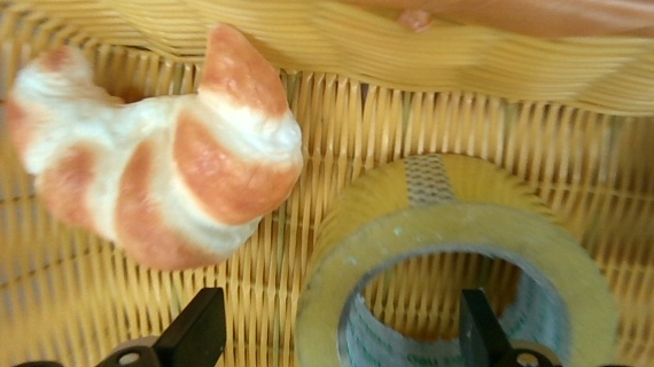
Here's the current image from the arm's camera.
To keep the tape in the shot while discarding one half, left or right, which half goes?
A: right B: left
B

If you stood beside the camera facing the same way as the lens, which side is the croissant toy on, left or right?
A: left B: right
A

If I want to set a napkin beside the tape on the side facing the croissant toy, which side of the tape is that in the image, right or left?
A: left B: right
A

